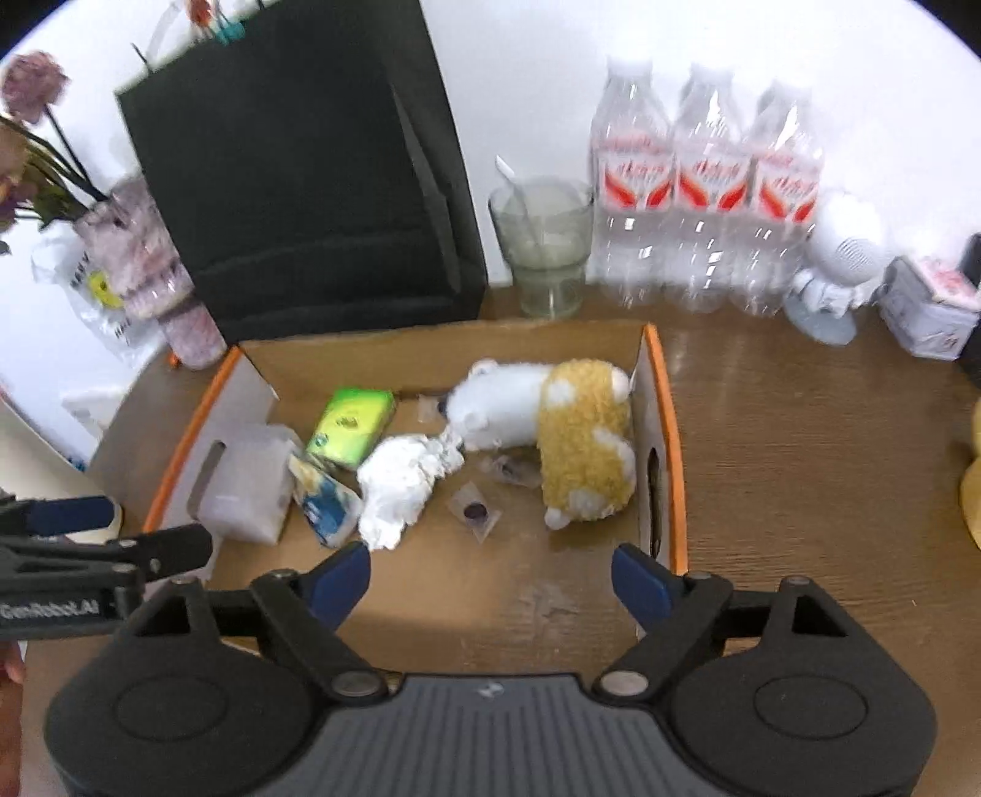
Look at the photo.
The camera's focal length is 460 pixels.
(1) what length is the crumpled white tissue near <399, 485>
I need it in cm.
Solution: I make the crumpled white tissue near <399, 485> about 8.2 centimeters.
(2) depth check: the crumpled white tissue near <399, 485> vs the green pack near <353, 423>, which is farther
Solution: The more distant is the green pack.
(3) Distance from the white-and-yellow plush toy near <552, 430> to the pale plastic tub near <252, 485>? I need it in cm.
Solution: roughly 21.0 centimeters
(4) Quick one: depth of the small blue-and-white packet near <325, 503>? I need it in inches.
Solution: Its depth is about 11.2 inches.
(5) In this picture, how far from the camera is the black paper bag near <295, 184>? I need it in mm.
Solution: About 268 millimeters.
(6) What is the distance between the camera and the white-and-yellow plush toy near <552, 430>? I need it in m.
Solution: About 0.269 meters.
